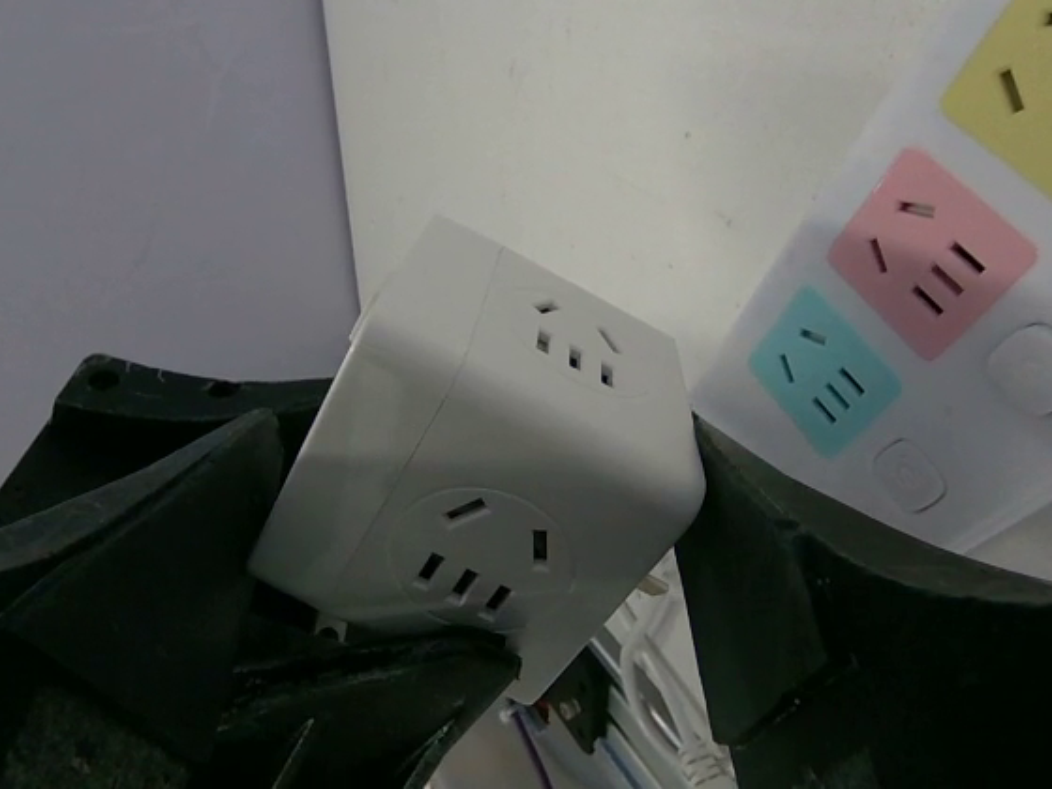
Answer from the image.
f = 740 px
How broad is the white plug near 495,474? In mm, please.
58 mm.
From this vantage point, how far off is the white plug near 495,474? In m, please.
0.114 m.
